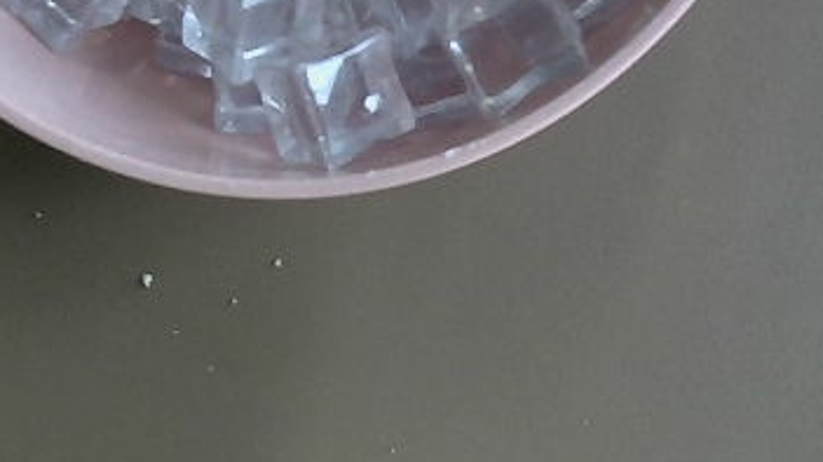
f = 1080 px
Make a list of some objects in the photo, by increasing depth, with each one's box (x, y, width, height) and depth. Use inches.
clear ice cube: [256, 30, 159, 139], 8.5 in
clear ice cube: [396, 42, 82, 87], 8.7 in
clear ice cube: [213, 77, 59, 59], 9.5 in
clear ice cube: [152, 30, 61, 50], 10.2 in

